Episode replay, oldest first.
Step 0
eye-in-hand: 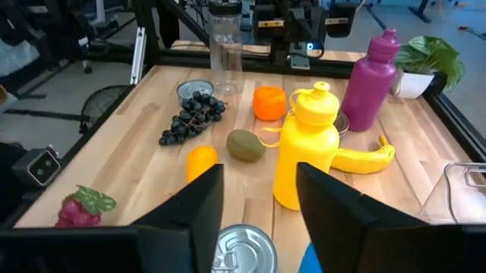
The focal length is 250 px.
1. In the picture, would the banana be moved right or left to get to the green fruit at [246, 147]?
Left
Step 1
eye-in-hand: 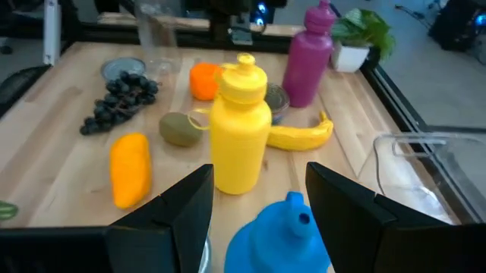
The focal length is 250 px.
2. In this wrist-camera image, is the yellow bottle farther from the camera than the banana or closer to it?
Closer
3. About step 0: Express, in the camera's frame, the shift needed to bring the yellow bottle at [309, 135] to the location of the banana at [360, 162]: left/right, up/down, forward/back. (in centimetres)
Right: 11.8 cm, down: 4.6 cm and forward: 12.0 cm
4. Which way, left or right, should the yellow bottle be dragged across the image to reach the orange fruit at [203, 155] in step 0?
Left
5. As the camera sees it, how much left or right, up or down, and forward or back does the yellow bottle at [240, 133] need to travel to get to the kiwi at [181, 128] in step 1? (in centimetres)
Left: 9.3 cm, up: 0.8 cm and forward: 11.7 cm
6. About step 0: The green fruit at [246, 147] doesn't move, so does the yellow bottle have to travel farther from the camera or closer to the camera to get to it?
Farther
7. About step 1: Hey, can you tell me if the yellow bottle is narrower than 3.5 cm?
No
